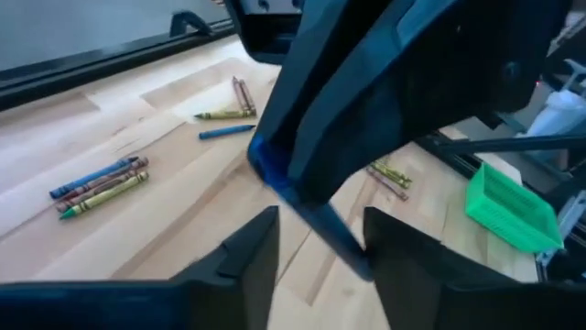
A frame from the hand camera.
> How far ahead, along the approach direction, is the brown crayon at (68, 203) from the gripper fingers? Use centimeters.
~16.1 cm
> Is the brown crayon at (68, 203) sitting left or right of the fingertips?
Left
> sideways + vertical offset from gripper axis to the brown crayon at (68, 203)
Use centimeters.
Left by 23.3 cm, then down by 7.5 cm
